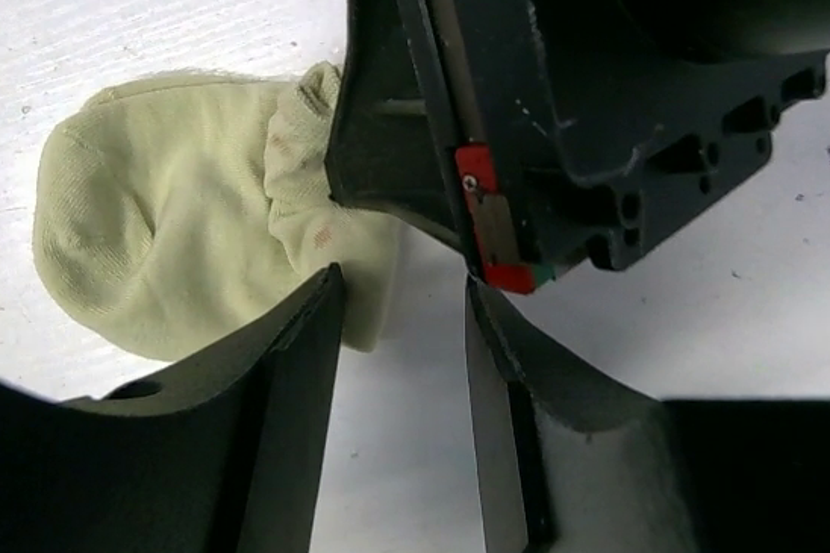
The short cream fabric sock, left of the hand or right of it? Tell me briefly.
The short cream fabric sock is positioned to the gripper's left.

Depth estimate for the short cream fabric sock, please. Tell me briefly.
The range from the camera to the short cream fabric sock is 16.0 centimetres.

